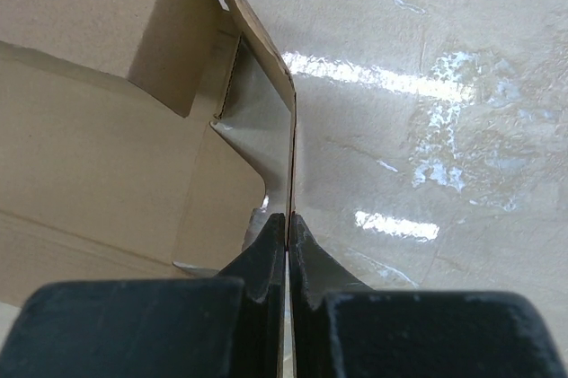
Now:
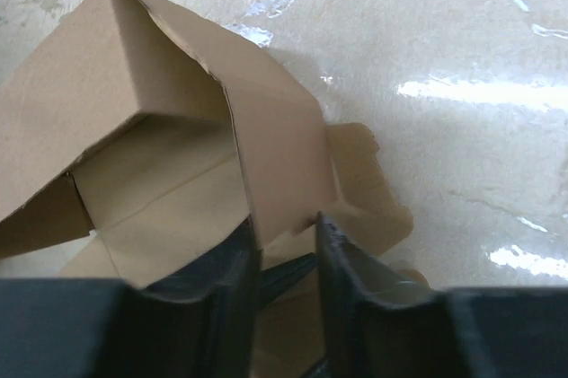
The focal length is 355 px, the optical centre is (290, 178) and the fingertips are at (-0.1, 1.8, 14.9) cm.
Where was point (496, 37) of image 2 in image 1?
[368, 3]
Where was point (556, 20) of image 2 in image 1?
out of view
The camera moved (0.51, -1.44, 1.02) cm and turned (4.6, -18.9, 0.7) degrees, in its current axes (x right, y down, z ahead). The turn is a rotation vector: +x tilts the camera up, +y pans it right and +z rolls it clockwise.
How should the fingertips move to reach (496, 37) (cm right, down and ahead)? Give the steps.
Match in image 1: (368, 3)
Lens distortion: small
Corrected for the turn = (368, 3) rotated by (-4.6, 18.9, -0.7) degrees = (497, 14)
Shift in y = 14 - 37 = -23 px
Pixels from centre = 14 - 178 = -164 px
Depth = (focal length * move down - pixels from centre * move ahead) / shift = (355 * (-1.44) - (-164) * 1.02) / (-23) = (-511.2 - (-167.28)) / (-23) = -343.92 / (-23) = 15.0 cm
Right of the camera ~ 8.9 cm
Down from the camera ~ -6.1 cm
Offset = (right, down, depth) - fingertips = (8.9, -6.1, 15.0) - (-0.1, 1.8, 14.9) = (9.0, -7.9, 0.1) cm
Between the fingers? no
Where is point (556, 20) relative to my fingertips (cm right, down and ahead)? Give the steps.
Match in image 1: out of view, so can't triangulate
Estimated depth ~ 14.8 cm
Right of the camera ~ 11.3 cm
Down from the camera ~ -6.7 cm
Offset = (right, down, depth) - fingertips = (11.3, -6.7, 14.8) - (-0.1, 1.8, 14.9) = (11.4, -8.5, -0.1) cm
Between the fingers? no
